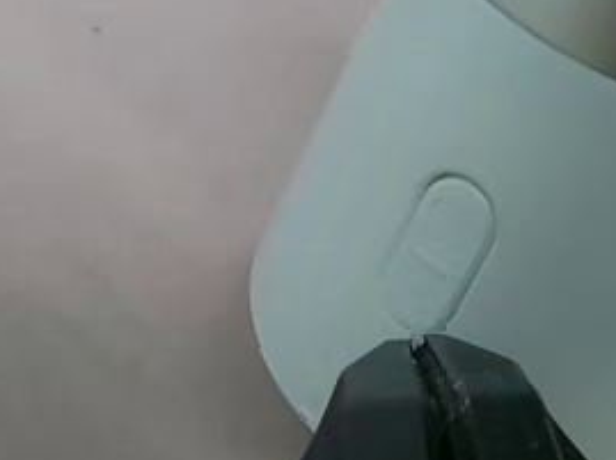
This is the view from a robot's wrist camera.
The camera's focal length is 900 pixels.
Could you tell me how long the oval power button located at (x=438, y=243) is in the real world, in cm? ~1.9 centimetres
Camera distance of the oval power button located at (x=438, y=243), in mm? ~104 millimetres
